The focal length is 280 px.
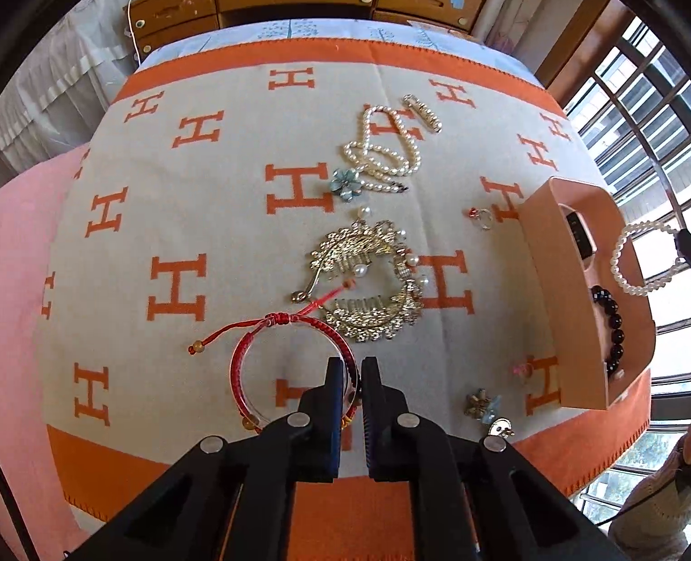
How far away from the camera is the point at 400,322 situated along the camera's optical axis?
0.166 m

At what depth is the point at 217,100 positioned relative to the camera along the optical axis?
8.35 inches

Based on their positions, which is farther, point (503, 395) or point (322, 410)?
point (503, 395)

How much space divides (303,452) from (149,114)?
33.4 centimetres

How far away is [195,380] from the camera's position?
0.144 metres

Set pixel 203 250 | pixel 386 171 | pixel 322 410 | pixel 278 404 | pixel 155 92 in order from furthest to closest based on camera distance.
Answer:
pixel 155 92
pixel 386 171
pixel 203 250
pixel 278 404
pixel 322 410

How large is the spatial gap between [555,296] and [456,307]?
87mm

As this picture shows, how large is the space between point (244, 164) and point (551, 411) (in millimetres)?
306

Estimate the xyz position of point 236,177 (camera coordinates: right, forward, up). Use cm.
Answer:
(-8.0, 18.6, 7.7)

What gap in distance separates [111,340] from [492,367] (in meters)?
0.267

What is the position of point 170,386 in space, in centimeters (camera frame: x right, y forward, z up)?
(-11.0, 14.1, -6.5)

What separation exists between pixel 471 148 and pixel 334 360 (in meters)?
0.224

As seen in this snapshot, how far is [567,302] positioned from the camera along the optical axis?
0.157 m

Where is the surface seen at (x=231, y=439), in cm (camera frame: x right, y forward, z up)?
(-6.8, 13.7, -9.3)

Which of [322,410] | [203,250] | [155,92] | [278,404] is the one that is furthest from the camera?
[155,92]

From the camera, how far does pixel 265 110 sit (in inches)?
8.25

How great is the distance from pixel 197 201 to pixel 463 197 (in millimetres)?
201

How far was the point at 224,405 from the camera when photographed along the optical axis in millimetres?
142

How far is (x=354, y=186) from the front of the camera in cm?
17.5

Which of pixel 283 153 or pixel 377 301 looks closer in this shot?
pixel 377 301

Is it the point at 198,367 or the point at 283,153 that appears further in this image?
the point at 283,153

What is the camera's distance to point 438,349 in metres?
0.163

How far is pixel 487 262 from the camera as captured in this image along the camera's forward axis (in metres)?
0.185
